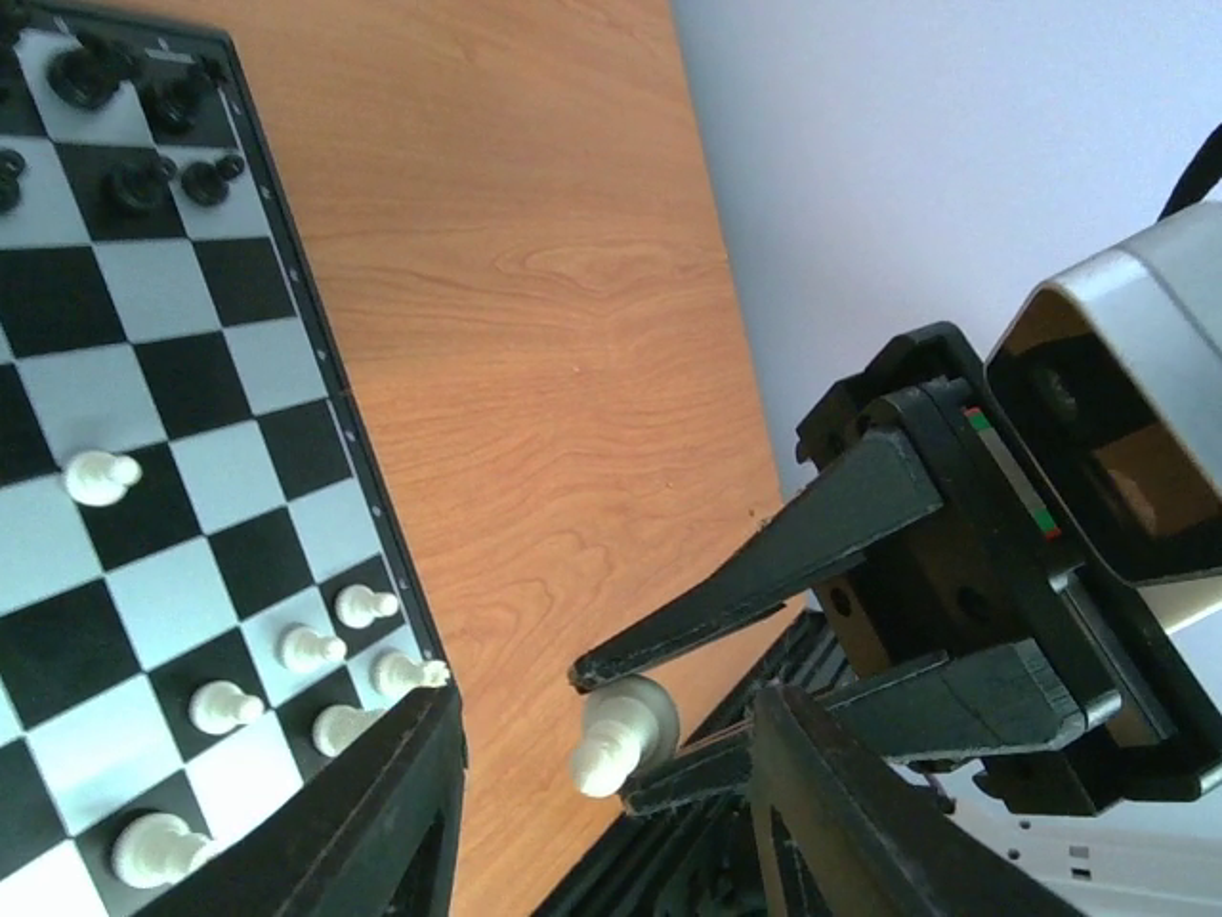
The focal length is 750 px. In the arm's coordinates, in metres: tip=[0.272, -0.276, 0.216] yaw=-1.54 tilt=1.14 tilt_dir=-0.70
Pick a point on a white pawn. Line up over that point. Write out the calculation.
White pawn: at (100, 478)
Going straight down, the gripper lands at: (35, 712)
Offset right in the image ≈ -0.001 m
Offset up in the image ≈ 0.063 m
Image right, in the arm's axes = (cos(yaw), sin(yaw)) = (cos(-1.54), sin(-1.54)) = (0.031, -1.000)
Image up, in the arm's axes = (-sin(yaw), cos(yaw)) = (1.000, 0.031)
Move = offset right * image right + offset up * image up = -0.001 * (0.031, -1.000) + 0.063 * (1.000, 0.031) = (0.063, 0.003) m
Target = tip + move = (0.272, -0.276) + (0.063, 0.003) = (0.335, -0.273) m
Length of the move = sqrt(0.063^2 + 0.003^2) = 0.063 m
Lined up before the move (within 0.02 m)? 0.063 >= 0.02, so no
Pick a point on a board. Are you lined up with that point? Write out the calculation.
Board: at (167, 342)
Going straight down, the gripper lands at: (35, 712)
Offset right in the image ≈ 0.013 m
Offset up in the image ≈ 0.114 m
Image right, in the arm's axes = (cos(yaw), sin(yaw)) = (cos(-1.54), sin(-1.54)) = (0.031, -1.000)
Image up, in the arm's axes = (-sin(yaw), cos(yaw)) = (1.000, 0.031)
Move = offset right * image right + offset up * image up = 0.013 * (0.031, -1.000) + 0.114 * (1.000, 0.031) = (0.114, -0.009) m
Target = tip + move = (0.272, -0.276) + (0.114, -0.009) = (0.386, -0.285) m
Length of the move = sqrt(0.114^2 + (-0.009)^2) = 0.114 m
Lined up (within 0.02 m)? 0.114 >= 0.02, so no
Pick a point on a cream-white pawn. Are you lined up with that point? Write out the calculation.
Cream-white pawn: at (218, 707)
Going straight down, the gripper lands at: (35, 712)
Offset right in the image ≈ 0.045 m
Offset up in the image ≈ 0.001 m
Image right, in the arm's axes = (cos(yaw), sin(yaw)) = (cos(-1.54), sin(-1.54)) = (0.031, -1.000)
Image up, in the arm's axes = (-sin(yaw), cos(yaw)) = (1.000, 0.031)
Move = offset right * image right + offset up * image up = 0.045 * (0.031, -1.000) + 0.001 * (1.000, 0.031) = (0.002, -0.045) m
Target = tip + move = (0.272, -0.276) + (0.002, -0.045) = (0.274, -0.321) m
Length of the move = sqrt(0.002^2 + (-0.045)^2) = 0.045 m
Lined up (within 0.02 m)? 0.045 >= 0.02, so no
